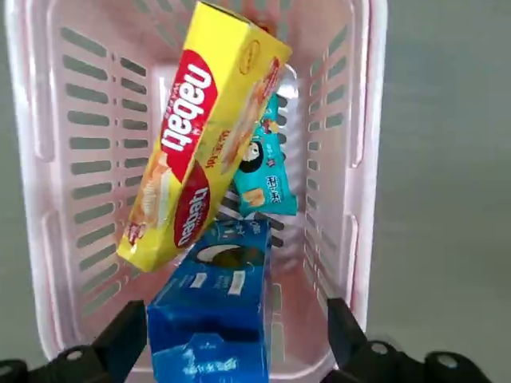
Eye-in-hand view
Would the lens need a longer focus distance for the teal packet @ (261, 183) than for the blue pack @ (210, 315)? yes
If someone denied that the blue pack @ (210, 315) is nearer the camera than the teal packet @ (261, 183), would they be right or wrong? wrong
